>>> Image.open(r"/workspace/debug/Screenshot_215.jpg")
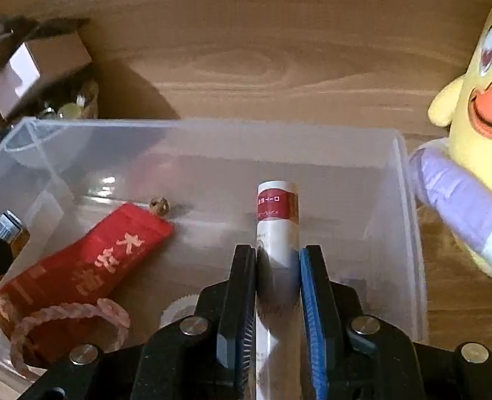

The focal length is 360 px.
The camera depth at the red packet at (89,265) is 21.4cm.
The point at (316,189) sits 21.1cm from the camera.
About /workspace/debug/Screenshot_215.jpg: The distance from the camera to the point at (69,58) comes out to 26.7cm.
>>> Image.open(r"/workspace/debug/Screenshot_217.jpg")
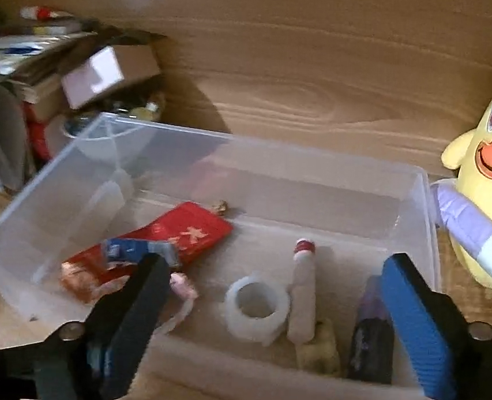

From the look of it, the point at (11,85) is 27.8cm from the camera.
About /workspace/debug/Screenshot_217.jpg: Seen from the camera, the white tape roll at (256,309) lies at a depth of 21.8cm.
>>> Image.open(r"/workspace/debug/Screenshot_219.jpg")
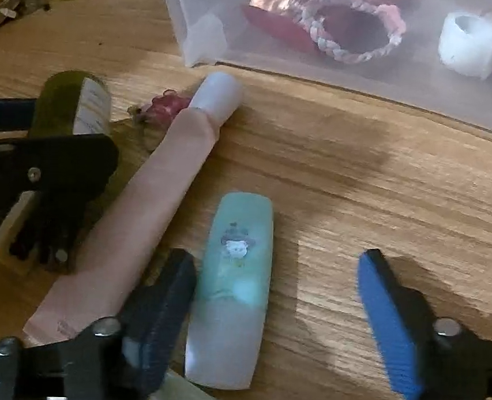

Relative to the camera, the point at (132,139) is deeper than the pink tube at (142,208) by 4.1cm.
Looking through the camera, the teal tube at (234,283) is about 11.6cm away.
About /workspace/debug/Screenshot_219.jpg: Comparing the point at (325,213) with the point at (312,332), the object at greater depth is the point at (325,213).
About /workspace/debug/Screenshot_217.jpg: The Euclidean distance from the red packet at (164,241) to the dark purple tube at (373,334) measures 16.1cm.
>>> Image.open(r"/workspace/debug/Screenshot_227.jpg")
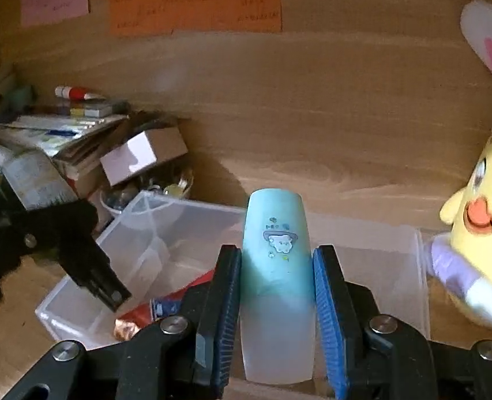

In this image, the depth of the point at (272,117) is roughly 36.4cm.
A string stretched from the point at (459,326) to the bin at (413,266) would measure 8.4cm.
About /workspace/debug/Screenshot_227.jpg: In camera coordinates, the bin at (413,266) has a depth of 25.6cm.
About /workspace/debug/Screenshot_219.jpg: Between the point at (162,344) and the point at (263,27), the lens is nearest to the point at (162,344).
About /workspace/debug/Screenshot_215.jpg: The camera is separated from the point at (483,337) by 15.9cm.
